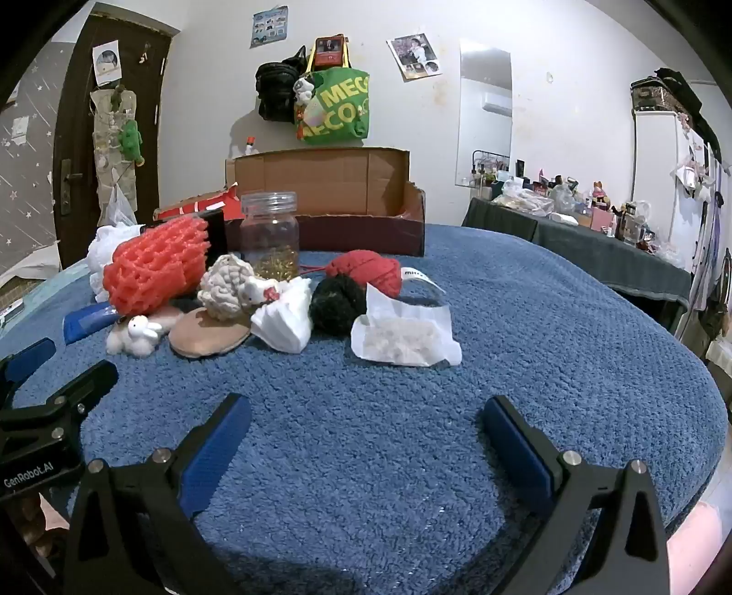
Measured from the camera, the red yarn ball at pixel (370, 270) sits behind the black pompom at pixel (336, 301) by 3.8 cm.
Measured from the camera, the white cloth at pixel (283, 320) is 13.2 cm away.
From the camera's viewpoint, the farther of the white packet at pixel (402, 338) and the cardboard box at pixel (330, 192) is the cardboard box.
The spot at (146, 246) sits 12.4 cm from the camera.
Depth-wise, the spot at (312, 212) exceeds the orange pouf at pixel (155, 270) by 39.9 cm.
Measured from the camera, the knitted cream toy at pixel (229, 286) is 13.3 cm away.
The distance from the camera to the spot at (305, 145) is 117.4 cm.
The estimated depth of the spot at (210, 437) from the camera is 7.1 cm.
